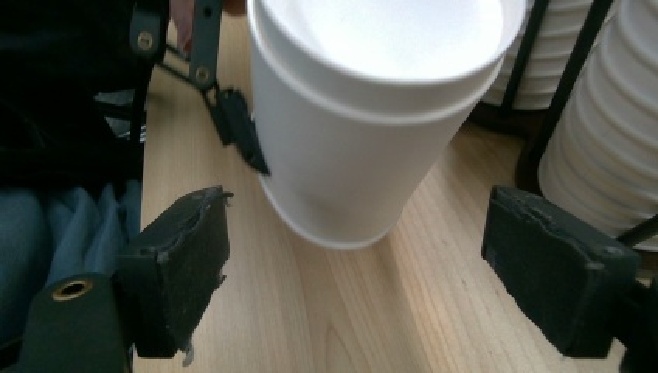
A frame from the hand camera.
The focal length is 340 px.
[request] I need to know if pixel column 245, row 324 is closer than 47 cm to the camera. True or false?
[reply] true
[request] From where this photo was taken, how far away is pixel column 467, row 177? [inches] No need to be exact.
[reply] Maybe 9 in.
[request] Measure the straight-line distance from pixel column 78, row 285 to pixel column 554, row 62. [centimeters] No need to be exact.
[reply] Roughly 23 cm in a straight line.
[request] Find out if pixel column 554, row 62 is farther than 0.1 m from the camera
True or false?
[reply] true
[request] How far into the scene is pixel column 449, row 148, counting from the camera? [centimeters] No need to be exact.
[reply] About 24 cm.
